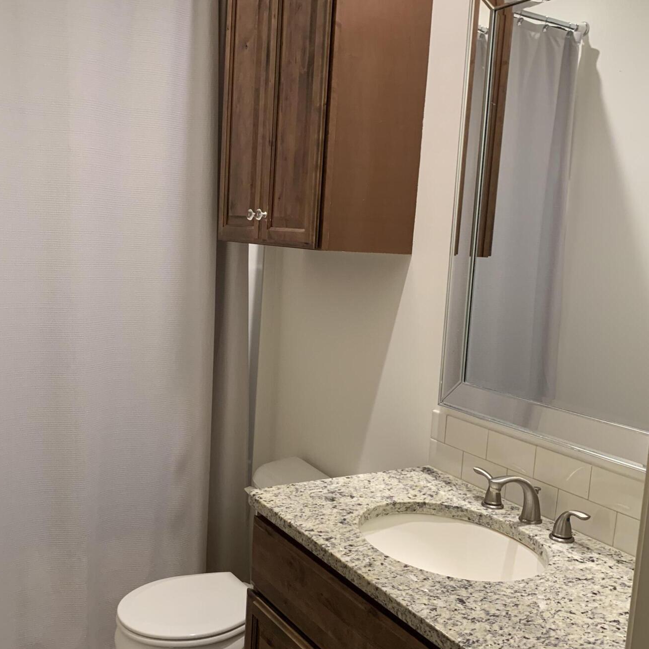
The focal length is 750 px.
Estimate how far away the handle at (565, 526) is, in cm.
156.3
